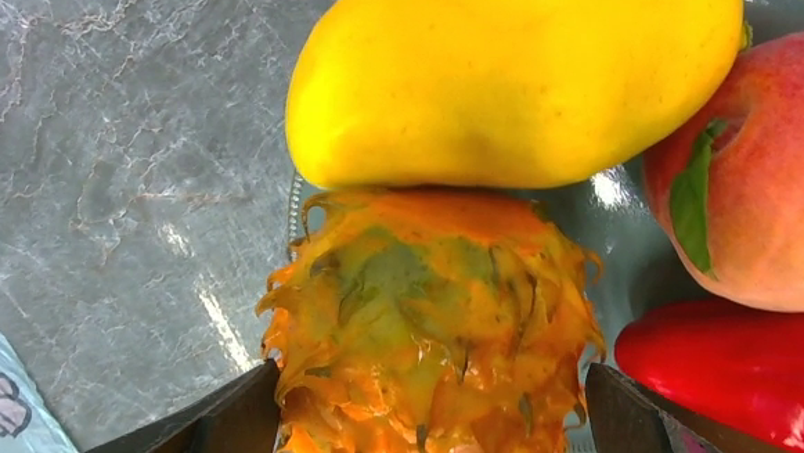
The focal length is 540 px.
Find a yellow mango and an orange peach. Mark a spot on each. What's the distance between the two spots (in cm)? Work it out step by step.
Yellow mango: at (493, 78), depth: about 12.2 cm
Orange peach: at (782, 230), depth: about 12.4 cm
Offset across the image: about 7.5 cm
Depth offset = 12.4 - 12.2 = 0.2 cm
Total distance = sqrt(offset across the image^2 + depth offset^2) = sqrt(7.5^2 + 0.2^2) = 7.5 cm
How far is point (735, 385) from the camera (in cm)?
15.3
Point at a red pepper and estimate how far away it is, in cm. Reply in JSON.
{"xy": [792, 380], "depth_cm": 14.4}
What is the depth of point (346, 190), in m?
0.142
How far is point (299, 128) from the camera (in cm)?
13.7
